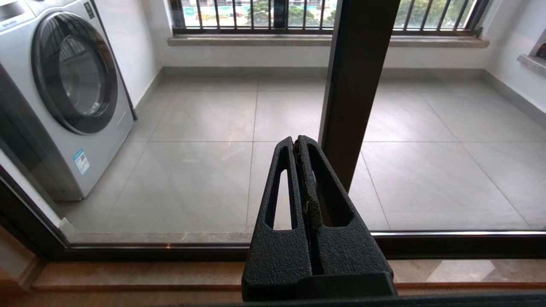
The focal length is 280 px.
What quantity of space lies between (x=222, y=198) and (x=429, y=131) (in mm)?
1301

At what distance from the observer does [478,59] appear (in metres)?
2.01

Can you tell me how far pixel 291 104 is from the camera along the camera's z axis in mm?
1881

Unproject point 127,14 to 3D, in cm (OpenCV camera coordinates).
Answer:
(-77.7, -76.0, 144.3)

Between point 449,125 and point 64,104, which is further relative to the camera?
point 449,125

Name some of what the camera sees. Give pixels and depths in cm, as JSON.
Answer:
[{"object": "dark vertical frame post", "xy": [352, 85], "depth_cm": 51.5}]

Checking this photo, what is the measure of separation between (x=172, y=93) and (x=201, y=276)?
1401 millimetres

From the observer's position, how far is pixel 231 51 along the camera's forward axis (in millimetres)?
2077

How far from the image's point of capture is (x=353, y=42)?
0.46 m

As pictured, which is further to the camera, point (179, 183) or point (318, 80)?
point (318, 80)

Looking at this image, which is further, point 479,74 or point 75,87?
point 479,74

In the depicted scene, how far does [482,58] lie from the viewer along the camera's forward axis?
2003 mm

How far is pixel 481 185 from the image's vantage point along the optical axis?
1342mm

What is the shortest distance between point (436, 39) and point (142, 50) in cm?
207.8

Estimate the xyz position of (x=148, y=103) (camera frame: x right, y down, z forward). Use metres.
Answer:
(-0.823, -0.348, 1.797)

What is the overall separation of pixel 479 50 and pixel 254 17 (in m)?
1.68

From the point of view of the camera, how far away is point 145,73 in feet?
5.50

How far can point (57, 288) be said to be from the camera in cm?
88.2
